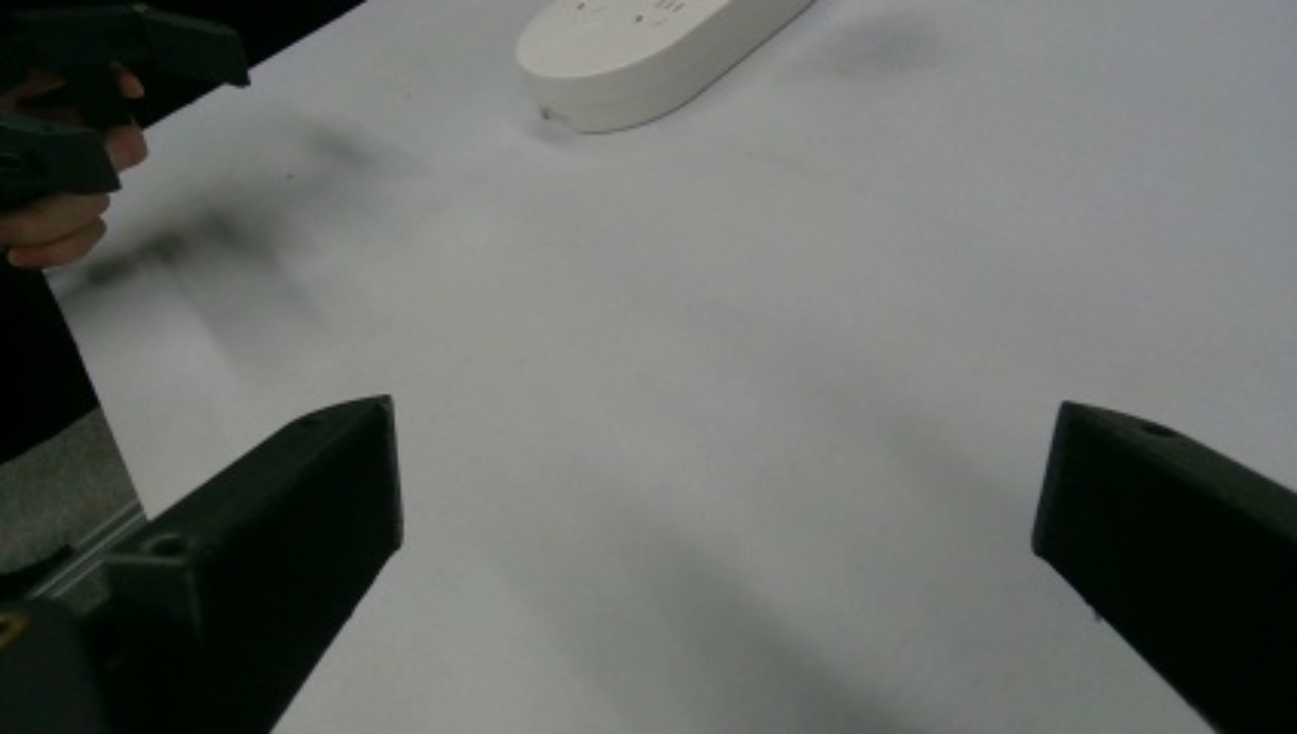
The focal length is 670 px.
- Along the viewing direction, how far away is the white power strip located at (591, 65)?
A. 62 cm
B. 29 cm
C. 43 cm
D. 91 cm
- B. 29 cm
